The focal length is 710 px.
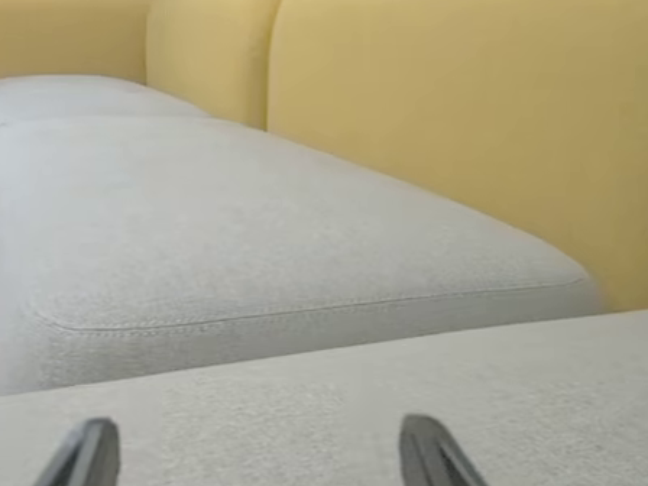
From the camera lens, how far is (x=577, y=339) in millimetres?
426

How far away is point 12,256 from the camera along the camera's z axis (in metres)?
0.64

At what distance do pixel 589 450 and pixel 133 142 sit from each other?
92.6 cm

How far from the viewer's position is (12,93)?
1.99m

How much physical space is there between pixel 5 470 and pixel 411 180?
906 mm

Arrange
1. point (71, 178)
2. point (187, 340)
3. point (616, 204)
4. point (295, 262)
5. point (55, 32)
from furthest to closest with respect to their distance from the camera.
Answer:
point (55, 32) → point (71, 178) → point (616, 204) → point (295, 262) → point (187, 340)

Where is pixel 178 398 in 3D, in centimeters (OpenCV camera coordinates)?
(-6.6, 7.0, 31.2)

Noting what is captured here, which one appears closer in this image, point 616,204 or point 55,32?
point 616,204

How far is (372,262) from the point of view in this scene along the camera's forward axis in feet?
2.08

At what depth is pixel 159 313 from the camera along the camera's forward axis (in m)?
0.53

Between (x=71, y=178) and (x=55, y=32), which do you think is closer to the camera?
(x=71, y=178)

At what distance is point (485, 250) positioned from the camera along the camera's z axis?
2.278 feet

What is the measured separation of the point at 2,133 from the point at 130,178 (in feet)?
2.12

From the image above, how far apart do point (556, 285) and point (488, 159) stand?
0.952 ft

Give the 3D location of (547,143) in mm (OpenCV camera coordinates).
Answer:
(247, -106, 852)

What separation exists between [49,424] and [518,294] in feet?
1.56

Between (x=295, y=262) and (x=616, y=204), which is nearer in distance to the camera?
(x=295, y=262)

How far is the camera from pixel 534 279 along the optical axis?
679 mm

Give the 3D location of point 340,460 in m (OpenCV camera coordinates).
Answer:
(0.007, 0.082, 0.259)

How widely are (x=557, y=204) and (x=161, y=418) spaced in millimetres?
639

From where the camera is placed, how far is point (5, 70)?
253.1 cm

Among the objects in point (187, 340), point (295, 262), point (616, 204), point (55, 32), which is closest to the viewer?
point (187, 340)

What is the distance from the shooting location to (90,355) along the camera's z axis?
497 mm
